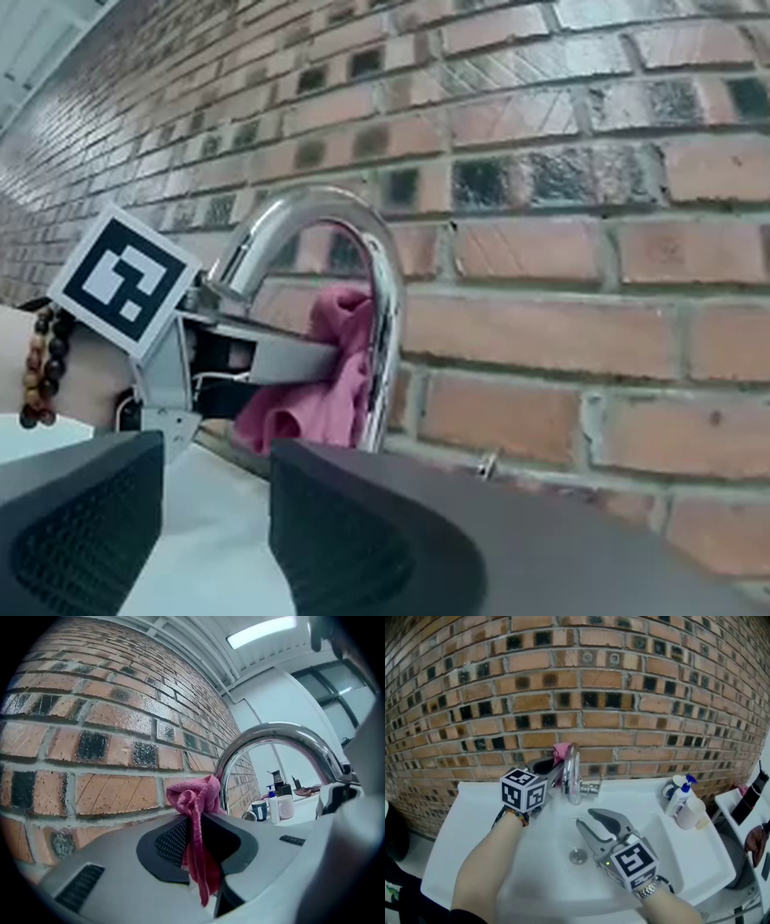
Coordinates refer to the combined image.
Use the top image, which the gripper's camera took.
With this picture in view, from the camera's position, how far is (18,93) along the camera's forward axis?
1.907 meters

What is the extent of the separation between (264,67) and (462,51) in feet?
0.989

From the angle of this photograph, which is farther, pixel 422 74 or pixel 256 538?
pixel 422 74

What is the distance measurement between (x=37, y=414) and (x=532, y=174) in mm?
400

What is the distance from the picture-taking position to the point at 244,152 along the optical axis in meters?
0.444

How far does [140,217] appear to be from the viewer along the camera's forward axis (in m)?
0.512

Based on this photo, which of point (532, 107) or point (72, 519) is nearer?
point (72, 519)

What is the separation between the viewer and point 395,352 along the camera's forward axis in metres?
0.246

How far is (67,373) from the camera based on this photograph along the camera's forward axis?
0.497 ft

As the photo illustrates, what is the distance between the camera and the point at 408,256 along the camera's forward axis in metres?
0.337

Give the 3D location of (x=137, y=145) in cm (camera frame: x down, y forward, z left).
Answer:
(-34.0, 58.2, 48.3)

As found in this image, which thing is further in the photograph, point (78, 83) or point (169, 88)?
point (78, 83)

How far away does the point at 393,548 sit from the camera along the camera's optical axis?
0.073 meters

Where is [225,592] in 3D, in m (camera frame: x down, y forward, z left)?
(0.208, 0.215, 0.091)

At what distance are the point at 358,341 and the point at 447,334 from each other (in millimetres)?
82

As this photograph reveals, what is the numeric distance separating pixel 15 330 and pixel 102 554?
0.156 meters

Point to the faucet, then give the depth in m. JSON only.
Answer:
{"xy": [385, 293], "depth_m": 0.239}

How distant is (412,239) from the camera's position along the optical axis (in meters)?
0.338
